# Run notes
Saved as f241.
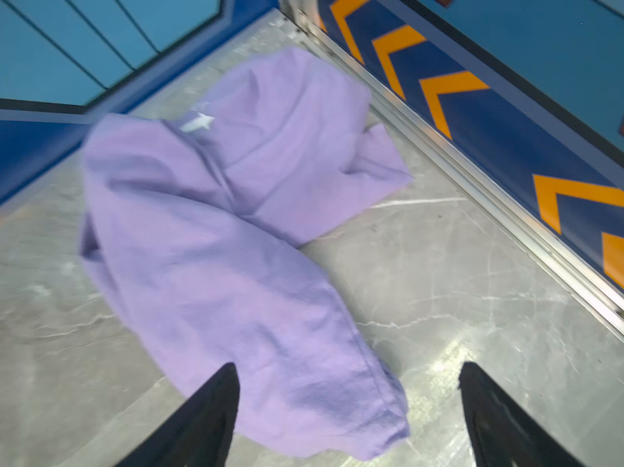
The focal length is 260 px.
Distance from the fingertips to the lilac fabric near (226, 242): 17.5 cm.
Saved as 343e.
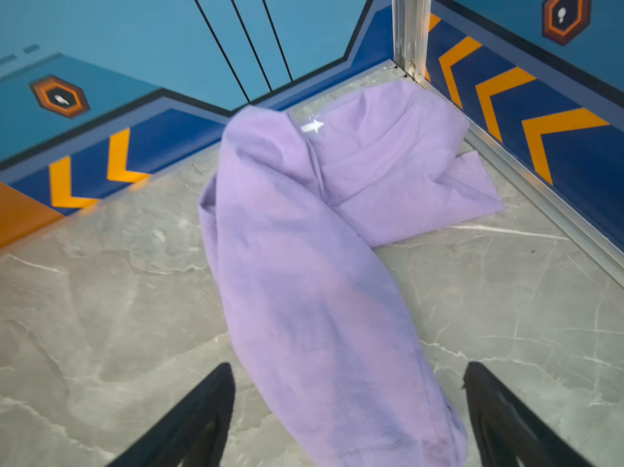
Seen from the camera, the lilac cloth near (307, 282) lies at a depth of 22.9 cm.
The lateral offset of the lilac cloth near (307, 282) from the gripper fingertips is 3.4 cm left.
